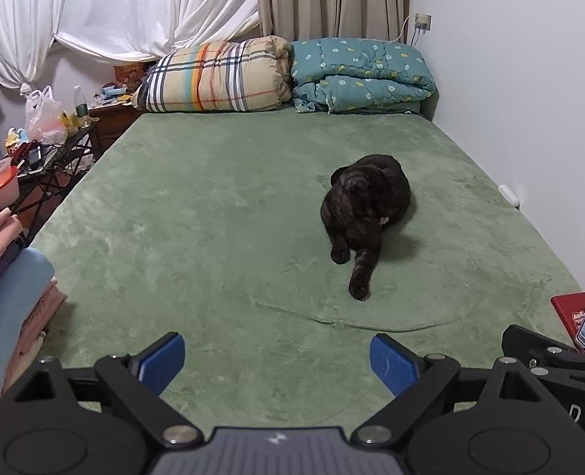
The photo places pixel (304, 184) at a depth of 35.4 inches.
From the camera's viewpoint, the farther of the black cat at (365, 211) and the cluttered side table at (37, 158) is the cluttered side table.
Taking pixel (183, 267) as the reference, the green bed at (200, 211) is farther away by 6.0 inches.
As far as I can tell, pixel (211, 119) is 52.7 inches from the camera.
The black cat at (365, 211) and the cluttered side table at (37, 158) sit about 45.5 inches from each other.
